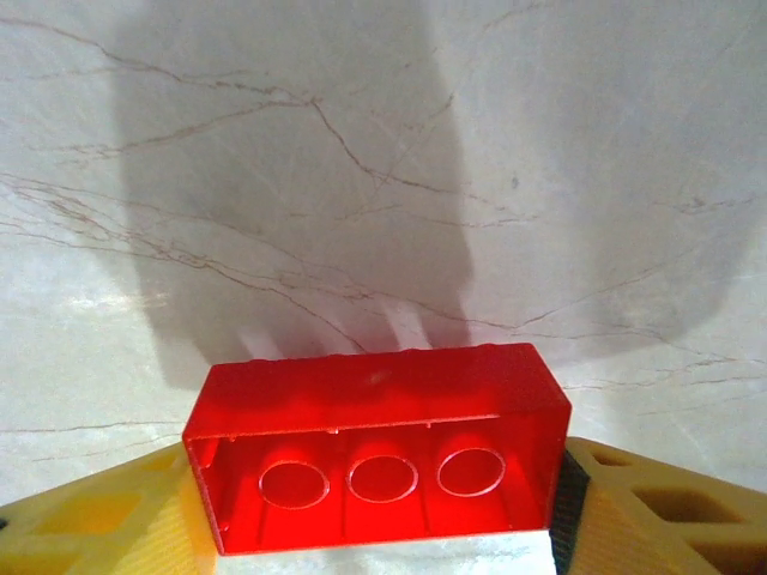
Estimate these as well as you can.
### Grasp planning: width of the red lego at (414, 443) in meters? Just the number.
0.035

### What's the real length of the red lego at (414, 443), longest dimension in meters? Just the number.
0.064

